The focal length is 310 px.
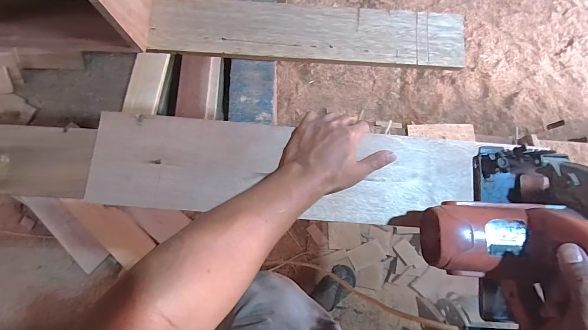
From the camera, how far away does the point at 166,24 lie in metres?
0.528

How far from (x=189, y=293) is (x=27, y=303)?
4.070 feet

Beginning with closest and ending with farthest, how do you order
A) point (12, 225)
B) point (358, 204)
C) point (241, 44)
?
point (358, 204) < point (241, 44) < point (12, 225)

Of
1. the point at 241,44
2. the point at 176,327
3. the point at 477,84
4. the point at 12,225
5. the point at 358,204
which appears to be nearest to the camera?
the point at 176,327

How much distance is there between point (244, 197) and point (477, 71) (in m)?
1.334

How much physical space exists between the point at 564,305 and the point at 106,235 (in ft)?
4.143

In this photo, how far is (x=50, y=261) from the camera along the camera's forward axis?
112.0 cm

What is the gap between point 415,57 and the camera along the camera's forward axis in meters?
0.534

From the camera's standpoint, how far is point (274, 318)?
0.540 meters

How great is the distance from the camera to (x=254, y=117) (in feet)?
1.728

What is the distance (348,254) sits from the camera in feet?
3.922

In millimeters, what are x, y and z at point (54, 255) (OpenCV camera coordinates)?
(-857, 324, 1123)

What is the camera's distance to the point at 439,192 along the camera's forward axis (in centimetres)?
45.5

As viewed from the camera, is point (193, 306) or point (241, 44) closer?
point (193, 306)

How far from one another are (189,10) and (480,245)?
0.562 meters

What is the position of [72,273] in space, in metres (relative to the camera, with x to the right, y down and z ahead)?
(-0.812, 0.400, 1.152)

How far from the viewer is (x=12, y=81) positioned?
1.135 m

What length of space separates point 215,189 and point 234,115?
13.9cm

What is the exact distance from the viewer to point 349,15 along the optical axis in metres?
0.543

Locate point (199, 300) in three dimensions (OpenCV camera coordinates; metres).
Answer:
(-0.075, 0.108, 0.249)

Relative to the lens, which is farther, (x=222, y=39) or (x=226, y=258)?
(x=222, y=39)

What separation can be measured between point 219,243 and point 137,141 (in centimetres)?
25.2

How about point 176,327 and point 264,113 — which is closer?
point 176,327
